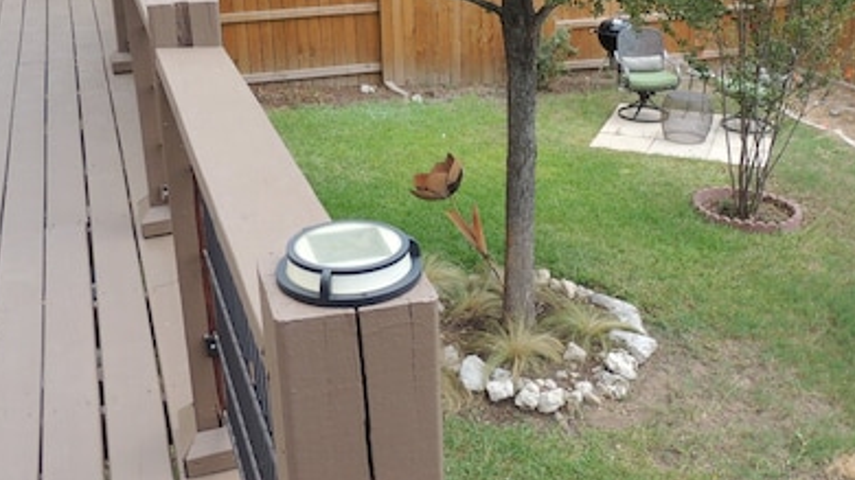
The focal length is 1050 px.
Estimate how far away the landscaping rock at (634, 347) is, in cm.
663.5
